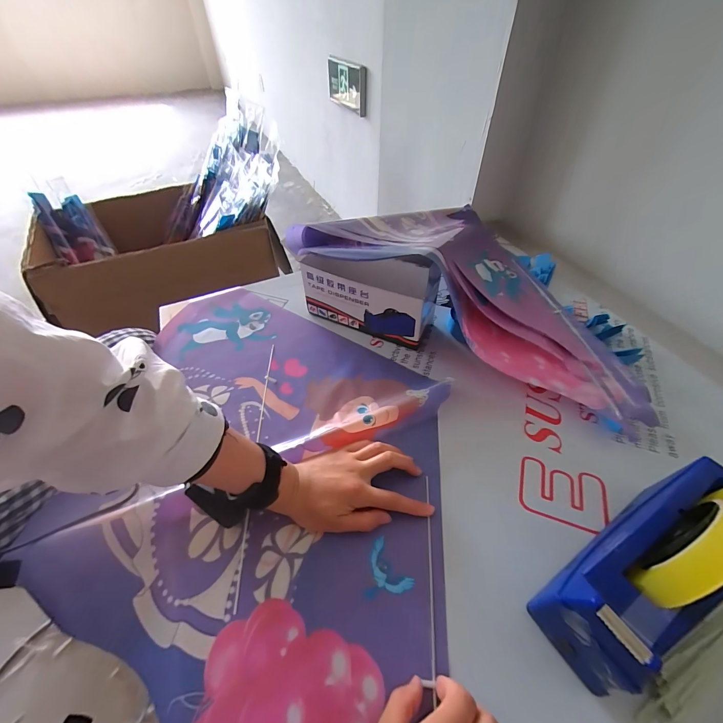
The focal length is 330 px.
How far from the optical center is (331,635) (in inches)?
11.80

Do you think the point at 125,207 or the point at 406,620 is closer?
the point at 406,620

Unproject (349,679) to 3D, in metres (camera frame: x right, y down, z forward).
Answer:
(-0.010, 0.267, 0.279)

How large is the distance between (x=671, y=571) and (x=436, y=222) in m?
0.558

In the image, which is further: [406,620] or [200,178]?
[200,178]

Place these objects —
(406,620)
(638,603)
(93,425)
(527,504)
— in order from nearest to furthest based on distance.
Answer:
(93,425) < (638,603) < (406,620) < (527,504)

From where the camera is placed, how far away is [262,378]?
1.645 ft

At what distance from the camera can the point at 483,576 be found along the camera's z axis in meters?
0.329

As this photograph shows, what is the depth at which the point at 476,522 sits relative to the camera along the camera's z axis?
0.364 meters

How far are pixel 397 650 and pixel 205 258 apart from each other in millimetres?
993

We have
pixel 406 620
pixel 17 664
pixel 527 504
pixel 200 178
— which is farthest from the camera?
pixel 200 178

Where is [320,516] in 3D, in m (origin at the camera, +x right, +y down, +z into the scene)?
(-0.043, 0.161, 0.346)

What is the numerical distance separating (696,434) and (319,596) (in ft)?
1.671

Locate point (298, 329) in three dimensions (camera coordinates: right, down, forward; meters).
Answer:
(-0.109, -0.055, 0.577)

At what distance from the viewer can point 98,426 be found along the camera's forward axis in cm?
20.4

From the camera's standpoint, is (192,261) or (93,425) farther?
(192,261)

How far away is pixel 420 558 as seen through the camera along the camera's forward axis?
1.116 feet

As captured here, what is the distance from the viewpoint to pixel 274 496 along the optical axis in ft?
1.083

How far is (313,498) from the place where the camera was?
347 mm

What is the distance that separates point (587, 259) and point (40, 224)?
1571 mm

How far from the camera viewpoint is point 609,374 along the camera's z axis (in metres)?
0.460

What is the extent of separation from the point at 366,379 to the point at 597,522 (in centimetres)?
32.1

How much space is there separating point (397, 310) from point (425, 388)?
121 mm
